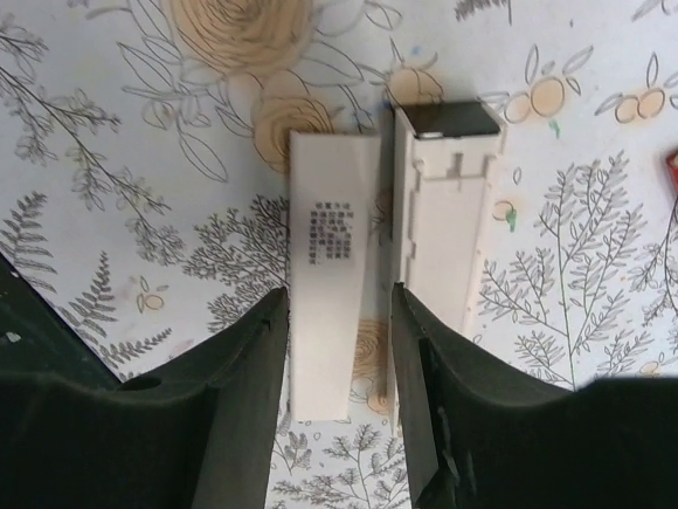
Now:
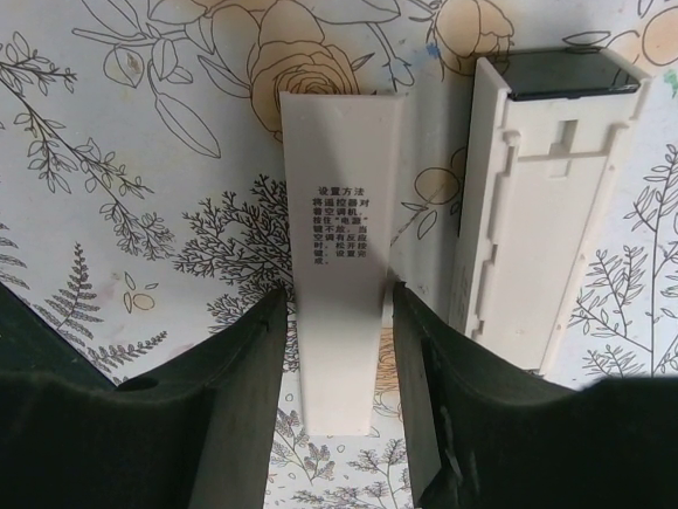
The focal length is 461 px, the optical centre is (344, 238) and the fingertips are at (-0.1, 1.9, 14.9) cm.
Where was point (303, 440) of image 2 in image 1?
[284, 429]
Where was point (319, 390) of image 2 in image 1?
[304, 380]
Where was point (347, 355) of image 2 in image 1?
[330, 346]
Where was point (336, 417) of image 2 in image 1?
[317, 405]
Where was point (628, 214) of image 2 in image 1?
[536, 223]
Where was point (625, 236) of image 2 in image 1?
[536, 241]
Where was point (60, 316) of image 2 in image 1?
[79, 317]
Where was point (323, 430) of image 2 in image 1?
[304, 418]
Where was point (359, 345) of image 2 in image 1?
[340, 337]
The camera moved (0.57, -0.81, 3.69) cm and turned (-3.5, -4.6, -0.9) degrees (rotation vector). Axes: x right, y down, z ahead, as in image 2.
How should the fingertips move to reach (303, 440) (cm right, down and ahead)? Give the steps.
Match in image 1: (284, 429)
Lens distortion: small
Corrected for the turn = (284, 429) rotated by (3.5, 4.6, 0.9) degrees = (320, 395)
Disparity in y = 395 - 440 = -45 px
Pixels from centre = 395 - 238 = 157 px
Depth = (focal length * move down - pixels from centre * move ahead) / disparity = (461 * (-0.81) - 157 * 3.69) / (-45) = (-373.41 - 579.33) / (-45) = -952.74 / (-45) = 21.2 cm
Right of the camera = (x - centre x) * depth / focal length = (303 - 344) * 21.2 / 461 = -1.9 cm
Down from the camera = (y - centre y) * depth / focal length = (440 - 238) * 21.2 / 461 = 9.3 cm
Offset = (right, down, depth) - fingertips = (-1.9, 9.3, 21.2) - (-0.1, 1.9, 14.9) = (-1.8, 7.4, 6.3) cm
Would closing now pinch that exact spot? no
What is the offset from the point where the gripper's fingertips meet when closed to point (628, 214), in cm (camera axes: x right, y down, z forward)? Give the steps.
Match in image 1: (536, 223)
Lens distortion: small
Corrected for the turn = (536, 223) rotated by (3.5, 4.6, 0.9) degrees = (582, 197)
Disparity in x = 582 - 628 = -46 px
Pixels from centre = 582 - 344 = 238 px
Depth = (focal length * move right - pixels from centre * move ahead) / disparity = (461 * 0.57 - 238 * 3.69) / (-46) = (262.77 - 878.22) / (-46) = -615.45 / (-46) = 13.4 cm
Right of the camera = (x - centre x) * depth / focal length = (628 - 344) * 13.4 / 461 = 8.3 cm
Down from the camera = (y - centre y) * depth / focal length = (214 - 238) * 13.4 / 461 = -0.7 cm
Offset = (right, down, depth) - fingertips = (8.3, -0.7, 13.4) - (-0.1, 1.9, 14.9) = (8.4, -2.6, -1.5) cm
Would closing now pinch that exact spot? no
